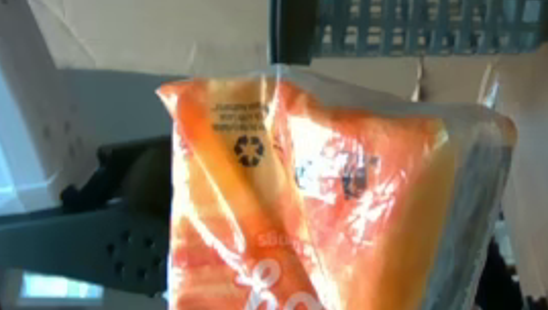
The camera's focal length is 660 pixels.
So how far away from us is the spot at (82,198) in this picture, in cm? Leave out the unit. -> 41.7
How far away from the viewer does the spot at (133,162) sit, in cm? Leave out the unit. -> 45.4
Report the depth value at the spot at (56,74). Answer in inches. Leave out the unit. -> 16.2
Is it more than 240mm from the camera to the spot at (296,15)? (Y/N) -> Y.
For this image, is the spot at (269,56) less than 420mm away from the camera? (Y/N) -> N.
